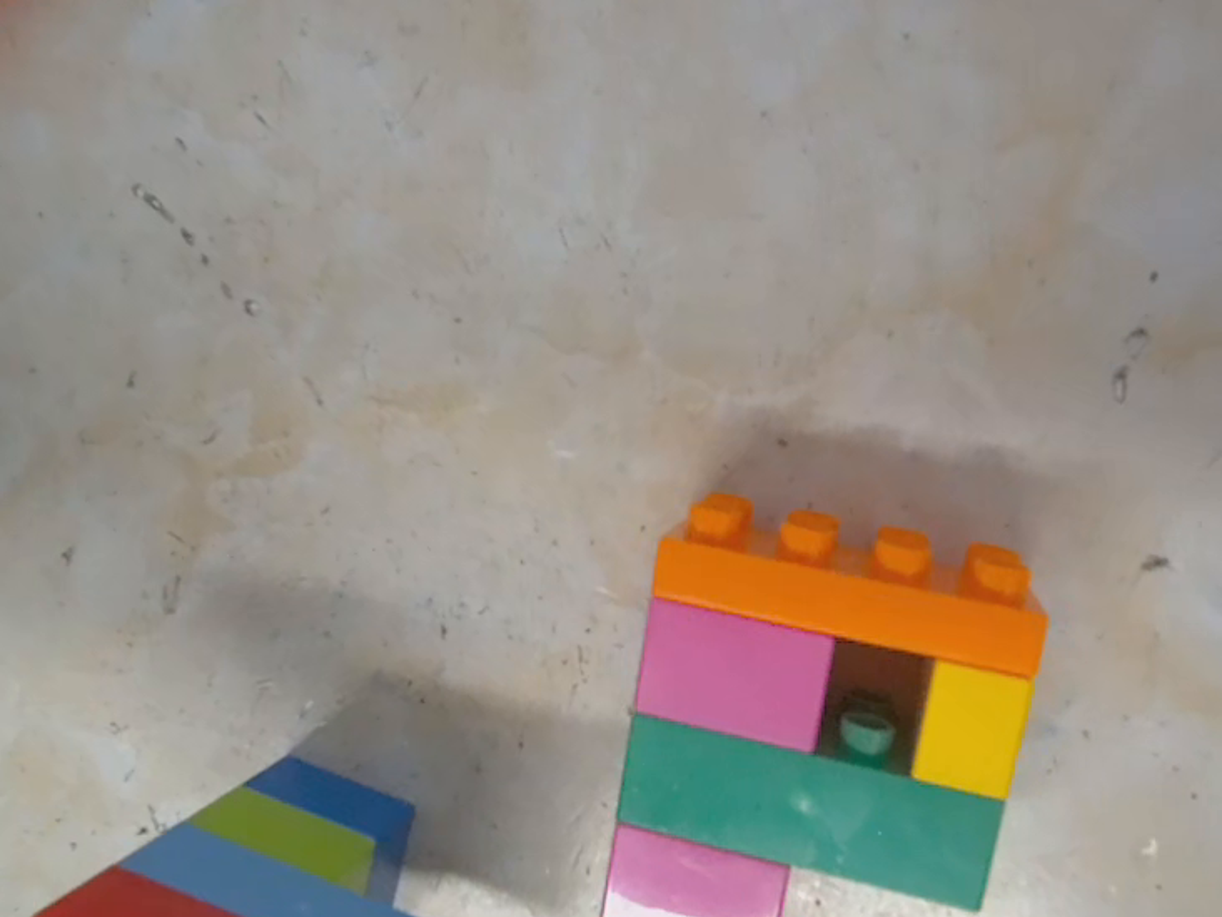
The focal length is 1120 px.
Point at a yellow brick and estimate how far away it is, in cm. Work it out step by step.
Pixel: (980, 705)
Endpoints: (959, 788), (985, 671)
Size in pixels = √((985 − 959)² + (788 − 671)²) = 120 px
Real size ≈ 1.8 cm
Distance = focal length × real size / size in pixels = 1120 × 1.8 / 120 = 16.8 cm
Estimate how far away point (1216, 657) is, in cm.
19.8
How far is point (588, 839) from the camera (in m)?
0.229
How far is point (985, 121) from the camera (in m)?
0.190
